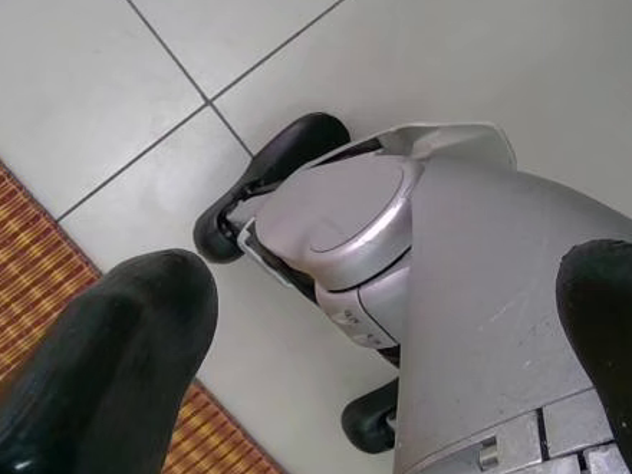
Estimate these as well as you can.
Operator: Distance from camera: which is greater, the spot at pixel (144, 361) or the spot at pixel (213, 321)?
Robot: spot at pixel (213, 321)
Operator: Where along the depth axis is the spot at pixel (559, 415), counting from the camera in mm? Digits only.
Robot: 123
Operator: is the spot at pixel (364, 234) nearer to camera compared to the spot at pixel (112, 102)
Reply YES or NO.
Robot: YES
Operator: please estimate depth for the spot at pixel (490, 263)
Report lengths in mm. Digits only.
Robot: 175
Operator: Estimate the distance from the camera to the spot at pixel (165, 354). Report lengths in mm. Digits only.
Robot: 83
